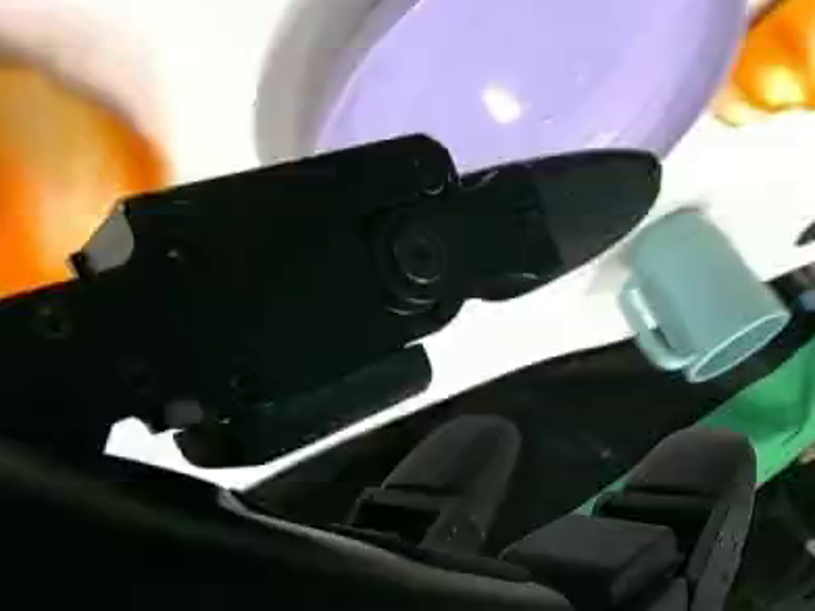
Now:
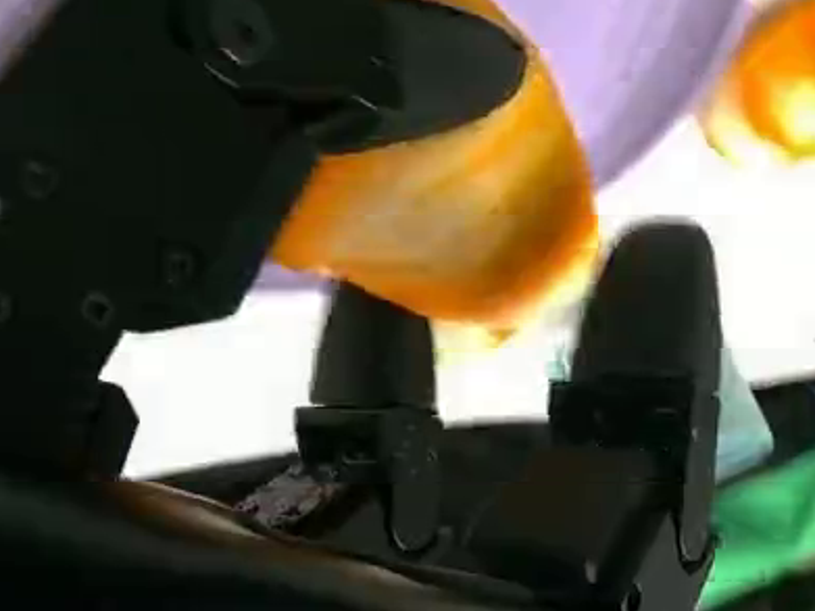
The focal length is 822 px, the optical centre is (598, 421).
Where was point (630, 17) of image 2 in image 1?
[666, 52]
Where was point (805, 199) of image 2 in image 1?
[777, 134]
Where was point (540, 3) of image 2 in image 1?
[613, 57]
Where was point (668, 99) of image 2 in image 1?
[694, 96]
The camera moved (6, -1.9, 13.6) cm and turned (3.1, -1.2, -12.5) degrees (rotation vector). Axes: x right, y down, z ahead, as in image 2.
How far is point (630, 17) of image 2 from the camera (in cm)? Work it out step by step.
Same point in image 1: (666, 52)
Lens distortion: small
With the camera's turn undone = (666, 52) rotated by (-3.1, 1.2, 12.5) degrees = (754, 128)
Parallax in x = 754 - 630 = 124 px
Pixels from centre = 754 - 598 = 156 px
Depth = (focal length * move right - pixels from centre * move ahead) / parallax = (822 * 6 - 156 * 13.6) / 124 = (4932 - 2121.6) / 124 = 2810.4 / 124 = 22.7 cm
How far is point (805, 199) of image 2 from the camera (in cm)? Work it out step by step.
Same point in image 1: (777, 134)
Lens distortion: small
With the camera's turn undone = (777, 134) rotated by (-3.1, 1.2, 12.5) degrees = (845, 228)
Parallax in x = 845 - 805 = 40 px
Pixels from centre = 845 - 598 = 247 px
Depth = (focal length * move right - pixels from centre * move ahead) / parallax = (822 * 6 - 247 * 13.6) / 40 = (4932 - 3359.2) / 40 = 1572.8 / 40 = 39.3 cm
